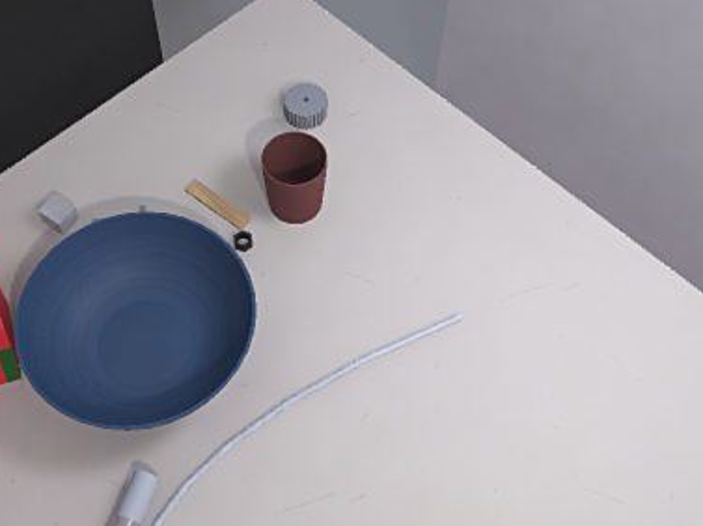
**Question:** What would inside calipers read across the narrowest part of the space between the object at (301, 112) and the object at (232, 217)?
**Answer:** 0.106m.

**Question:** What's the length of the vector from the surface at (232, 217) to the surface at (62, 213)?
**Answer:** 0.151m.

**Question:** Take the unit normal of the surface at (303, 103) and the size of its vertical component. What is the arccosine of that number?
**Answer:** 1 deg.

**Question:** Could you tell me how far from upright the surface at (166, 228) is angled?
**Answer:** 24 deg.

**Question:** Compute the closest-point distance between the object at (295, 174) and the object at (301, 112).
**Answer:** 0.056m.

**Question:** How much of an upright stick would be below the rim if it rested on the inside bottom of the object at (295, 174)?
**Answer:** 0.066m.

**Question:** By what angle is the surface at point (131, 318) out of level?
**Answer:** 0 deg.

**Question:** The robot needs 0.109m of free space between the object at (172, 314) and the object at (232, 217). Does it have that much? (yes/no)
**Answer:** No.

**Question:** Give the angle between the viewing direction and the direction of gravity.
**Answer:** 30 deg.

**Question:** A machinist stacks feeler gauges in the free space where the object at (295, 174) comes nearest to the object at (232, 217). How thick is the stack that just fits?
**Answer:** 0.020m.

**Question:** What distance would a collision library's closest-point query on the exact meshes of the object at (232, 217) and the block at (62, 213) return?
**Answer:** 0.098m.

